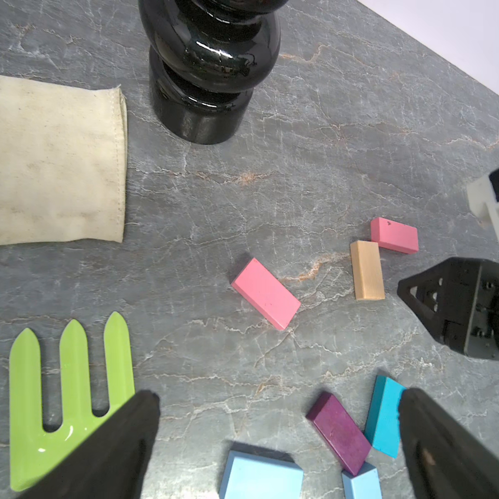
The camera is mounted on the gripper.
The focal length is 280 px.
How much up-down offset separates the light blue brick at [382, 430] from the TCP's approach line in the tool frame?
17.5 cm down.
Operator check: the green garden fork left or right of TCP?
Left.
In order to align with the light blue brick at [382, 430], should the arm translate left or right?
Right.
